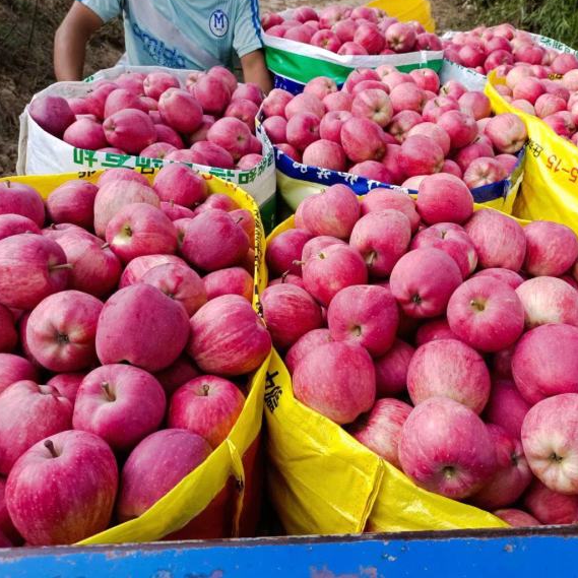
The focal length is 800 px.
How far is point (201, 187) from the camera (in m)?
0.823
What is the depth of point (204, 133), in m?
0.988
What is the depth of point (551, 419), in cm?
58.5
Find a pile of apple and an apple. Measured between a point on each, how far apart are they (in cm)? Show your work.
Pile of apple: pixel (497, 357), depth ≈ 66.6 cm
Apple: pixel (62, 489), depth ≈ 52.3 cm
Gap in the image plane ≈ 31.9 cm
Depth gap = 66.6 − 52.3 = 14.3 cm
Distance = √(gap in the image plane² + depth gap²) = √(31.9² + 14.3²) = 35.0 cm
